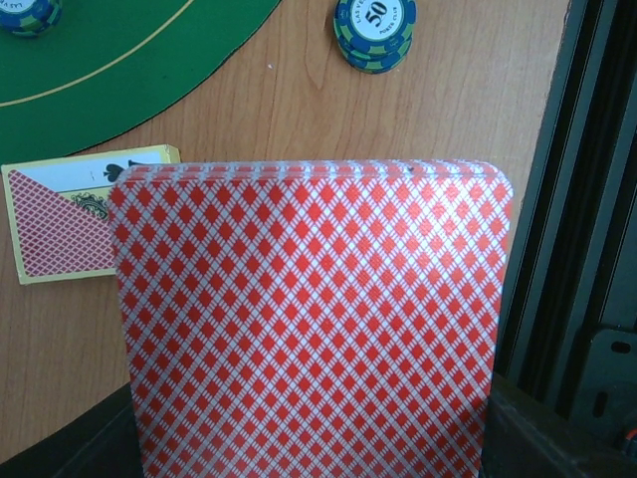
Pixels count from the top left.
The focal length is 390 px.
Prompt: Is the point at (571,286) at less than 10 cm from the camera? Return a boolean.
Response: False

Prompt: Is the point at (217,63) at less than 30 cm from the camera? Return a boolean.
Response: True

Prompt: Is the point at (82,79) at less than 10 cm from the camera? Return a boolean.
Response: False

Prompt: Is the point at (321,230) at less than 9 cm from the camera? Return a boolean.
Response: True

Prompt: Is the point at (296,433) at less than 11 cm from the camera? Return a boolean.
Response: True

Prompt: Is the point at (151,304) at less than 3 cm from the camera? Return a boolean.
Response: False

